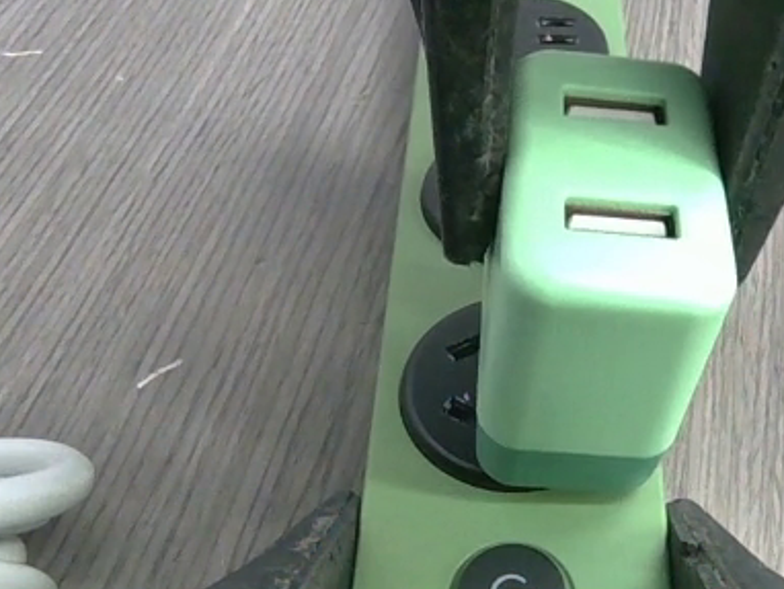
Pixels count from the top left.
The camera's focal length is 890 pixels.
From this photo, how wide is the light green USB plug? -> about 2.7 centimeters
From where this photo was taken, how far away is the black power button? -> about 12.2 centimeters
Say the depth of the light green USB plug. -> about 9.5 centimeters
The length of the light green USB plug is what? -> about 5.8 centimeters
